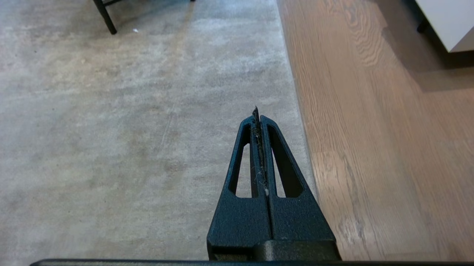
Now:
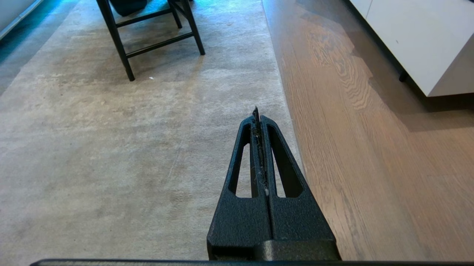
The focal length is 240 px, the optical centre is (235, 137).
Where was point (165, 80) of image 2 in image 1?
[151, 33]
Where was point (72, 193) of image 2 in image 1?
[61, 163]
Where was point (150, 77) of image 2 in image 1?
[134, 30]
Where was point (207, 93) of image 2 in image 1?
[199, 48]
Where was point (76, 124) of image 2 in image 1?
[56, 86]
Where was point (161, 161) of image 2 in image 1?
[152, 127]
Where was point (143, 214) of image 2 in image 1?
[137, 184]
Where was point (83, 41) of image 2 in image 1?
out of view
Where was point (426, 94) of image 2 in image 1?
[449, 50]
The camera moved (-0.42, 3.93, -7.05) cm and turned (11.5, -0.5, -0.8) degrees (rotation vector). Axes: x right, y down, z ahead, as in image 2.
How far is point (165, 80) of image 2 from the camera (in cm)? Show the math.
Match in image 1: (151, 33)
Lens distortion: small
Corrected for the turn = (151, 33) rotated by (-11.5, 0.5, 0.8) degrees = (160, 85)
Disparity in x = 160 − 165 = -5 px, too small to triangulate
Depth ≈ 119.1 cm
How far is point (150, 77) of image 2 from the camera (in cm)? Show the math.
Match in image 1: (134, 30)
Lens distortion: small
Corrected for the turn = (134, 30) rotated by (-11.5, 0.5, 0.8) degrees = (144, 83)
Disparity in x = 144 − 150 = -6 px, too small to triangulate
Depth ≈ 121.8 cm
